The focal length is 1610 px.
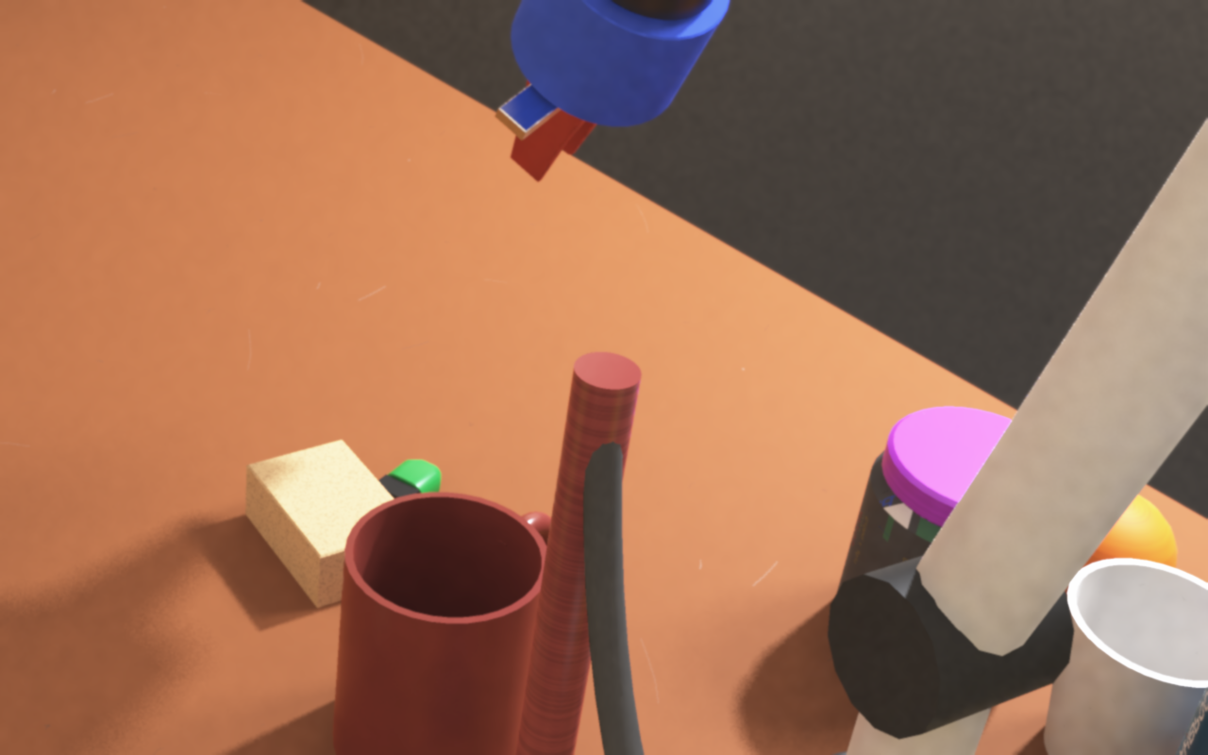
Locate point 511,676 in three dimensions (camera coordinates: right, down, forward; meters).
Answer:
(-0.034, 0.109, 0.589)

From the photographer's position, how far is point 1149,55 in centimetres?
415.9

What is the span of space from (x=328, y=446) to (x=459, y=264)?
245 mm

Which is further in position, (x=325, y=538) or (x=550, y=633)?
(x=325, y=538)

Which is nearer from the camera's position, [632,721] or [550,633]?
[632,721]

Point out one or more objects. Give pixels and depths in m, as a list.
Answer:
- box [311, 511]: 0.702 m

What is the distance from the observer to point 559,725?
47.9 centimetres

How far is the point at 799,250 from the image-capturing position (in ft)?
9.70

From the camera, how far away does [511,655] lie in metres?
0.58

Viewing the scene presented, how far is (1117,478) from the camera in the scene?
455mm

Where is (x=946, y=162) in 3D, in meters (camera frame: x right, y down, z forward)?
(0.719, -0.451, 3.391)

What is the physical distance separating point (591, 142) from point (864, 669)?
108.63 inches

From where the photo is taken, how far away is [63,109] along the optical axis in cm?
106.8

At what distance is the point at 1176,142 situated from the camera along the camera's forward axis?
3.67 m

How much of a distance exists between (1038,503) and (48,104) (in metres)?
0.81

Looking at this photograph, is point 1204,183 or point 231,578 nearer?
point 1204,183

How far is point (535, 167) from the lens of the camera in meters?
0.70

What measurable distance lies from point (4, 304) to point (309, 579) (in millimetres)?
285
